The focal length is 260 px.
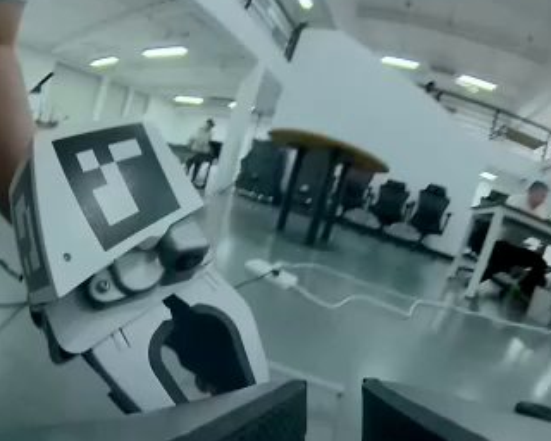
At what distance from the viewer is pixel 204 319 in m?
0.160

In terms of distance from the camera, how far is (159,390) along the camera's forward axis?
0.109 meters

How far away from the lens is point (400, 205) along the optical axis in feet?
14.301

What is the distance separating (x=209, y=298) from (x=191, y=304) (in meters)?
0.013

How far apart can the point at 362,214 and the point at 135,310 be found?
487.1 centimetres

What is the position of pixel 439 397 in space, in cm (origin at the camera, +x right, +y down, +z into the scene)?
(5.6, 6.2, 6.8)

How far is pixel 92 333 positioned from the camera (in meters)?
0.101

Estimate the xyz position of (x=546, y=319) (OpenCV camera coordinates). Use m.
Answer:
(2.324, 0.816, 1.422)

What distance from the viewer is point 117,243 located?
111 mm

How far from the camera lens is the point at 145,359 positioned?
112 mm

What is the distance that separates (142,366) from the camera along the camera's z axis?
11.0 cm

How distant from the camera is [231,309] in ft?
0.550

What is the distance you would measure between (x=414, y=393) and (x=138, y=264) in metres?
0.136

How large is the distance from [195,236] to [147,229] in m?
0.028

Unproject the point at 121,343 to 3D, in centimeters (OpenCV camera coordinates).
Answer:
(-7.4, 5.5, 10.9)

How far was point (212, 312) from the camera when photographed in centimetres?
15.7

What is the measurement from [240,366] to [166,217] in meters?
0.097
